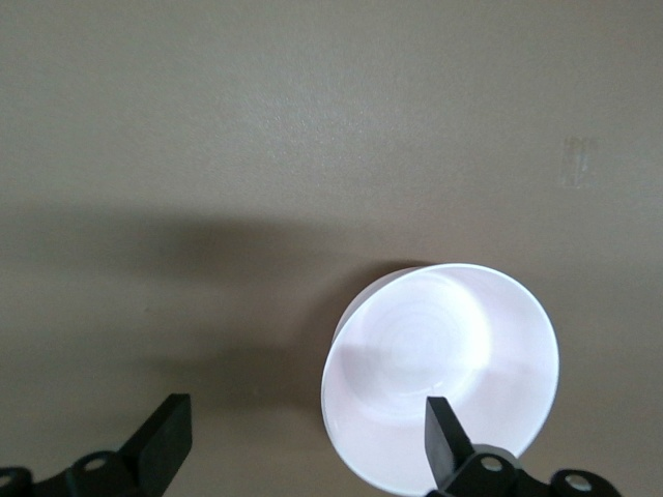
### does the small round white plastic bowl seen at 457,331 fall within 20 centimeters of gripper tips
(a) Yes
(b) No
a

